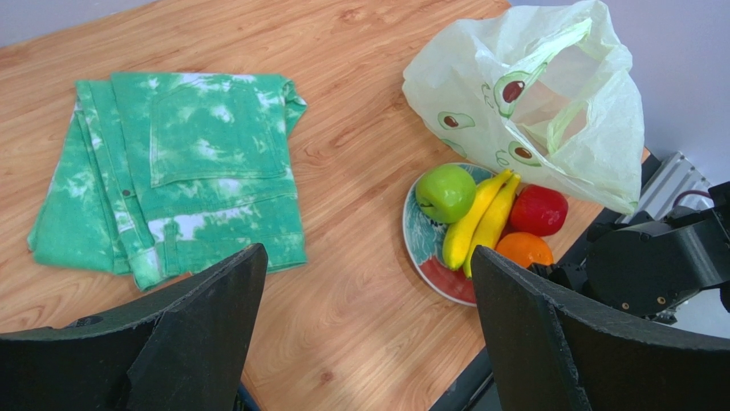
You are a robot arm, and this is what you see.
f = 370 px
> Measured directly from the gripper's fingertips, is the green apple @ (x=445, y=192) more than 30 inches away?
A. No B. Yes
A
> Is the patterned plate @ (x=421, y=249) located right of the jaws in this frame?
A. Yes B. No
A
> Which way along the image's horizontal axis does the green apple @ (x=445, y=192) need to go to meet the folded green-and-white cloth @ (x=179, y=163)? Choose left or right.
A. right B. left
B
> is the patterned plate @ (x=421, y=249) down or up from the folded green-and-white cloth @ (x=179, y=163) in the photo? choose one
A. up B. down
B
